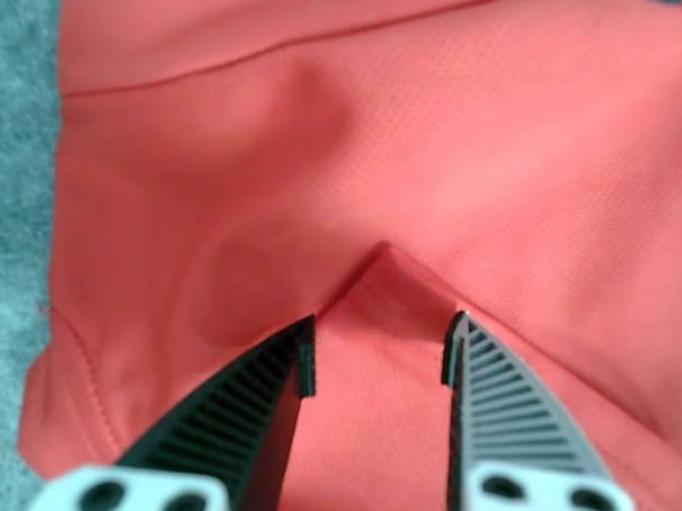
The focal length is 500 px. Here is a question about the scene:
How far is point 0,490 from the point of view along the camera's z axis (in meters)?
0.156

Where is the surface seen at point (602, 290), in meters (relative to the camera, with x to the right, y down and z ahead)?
(0.071, 0.009, 0.137)

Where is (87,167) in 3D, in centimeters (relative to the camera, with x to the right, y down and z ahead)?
(-6.5, -2.3, 13.0)

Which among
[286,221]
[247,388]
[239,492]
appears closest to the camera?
[239,492]

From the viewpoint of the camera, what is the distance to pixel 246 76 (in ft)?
0.405

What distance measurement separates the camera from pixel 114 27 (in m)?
0.121

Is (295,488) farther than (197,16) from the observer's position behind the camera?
Yes

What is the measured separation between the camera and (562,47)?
0.117 m

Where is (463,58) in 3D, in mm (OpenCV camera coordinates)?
(28, -45, 115)

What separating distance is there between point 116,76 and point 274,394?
8.6cm

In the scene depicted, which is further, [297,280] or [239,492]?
[297,280]

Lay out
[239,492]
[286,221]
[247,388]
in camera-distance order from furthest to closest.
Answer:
[286,221], [247,388], [239,492]

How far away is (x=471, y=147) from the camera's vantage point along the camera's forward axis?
123mm

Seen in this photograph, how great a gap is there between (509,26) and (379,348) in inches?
3.34

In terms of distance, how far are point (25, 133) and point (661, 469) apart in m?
0.199

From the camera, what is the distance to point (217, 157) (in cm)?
12.9

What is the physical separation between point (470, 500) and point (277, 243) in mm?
78

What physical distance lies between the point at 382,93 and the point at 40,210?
97 millimetres

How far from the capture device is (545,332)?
0.140 metres

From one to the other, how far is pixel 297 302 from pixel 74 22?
87 millimetres

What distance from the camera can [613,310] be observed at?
0.455 feet

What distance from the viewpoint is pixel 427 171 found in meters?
0.124

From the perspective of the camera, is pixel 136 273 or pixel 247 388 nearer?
pixel 247 388
